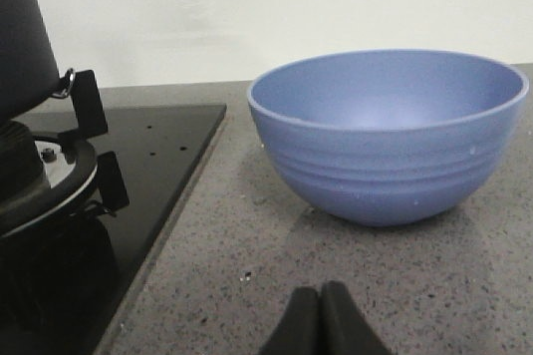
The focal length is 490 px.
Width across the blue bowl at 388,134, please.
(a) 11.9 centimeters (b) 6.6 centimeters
a
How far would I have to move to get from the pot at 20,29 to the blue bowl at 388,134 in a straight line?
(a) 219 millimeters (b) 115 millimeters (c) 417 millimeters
a
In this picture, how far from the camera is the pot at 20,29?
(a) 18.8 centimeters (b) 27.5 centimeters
b
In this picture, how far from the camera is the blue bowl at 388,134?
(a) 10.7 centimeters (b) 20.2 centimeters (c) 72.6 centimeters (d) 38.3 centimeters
b
